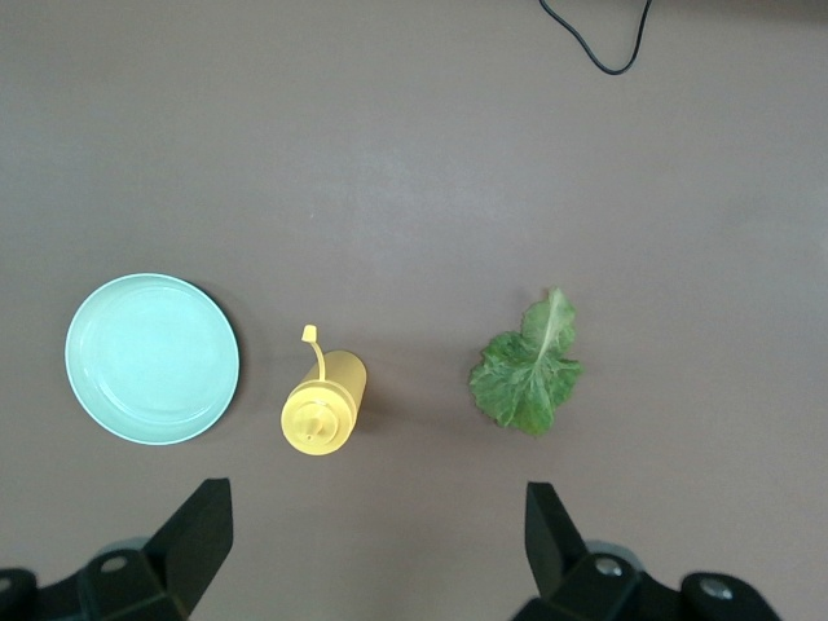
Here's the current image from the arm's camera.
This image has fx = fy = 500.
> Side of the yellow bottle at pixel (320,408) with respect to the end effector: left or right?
left
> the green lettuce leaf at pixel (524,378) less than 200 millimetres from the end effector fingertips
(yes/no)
no
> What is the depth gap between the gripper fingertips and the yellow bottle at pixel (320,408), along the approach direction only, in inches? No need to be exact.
10 inches
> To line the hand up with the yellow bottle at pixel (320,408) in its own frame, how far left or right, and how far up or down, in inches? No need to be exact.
left: 3 inches, then down: 2 inches
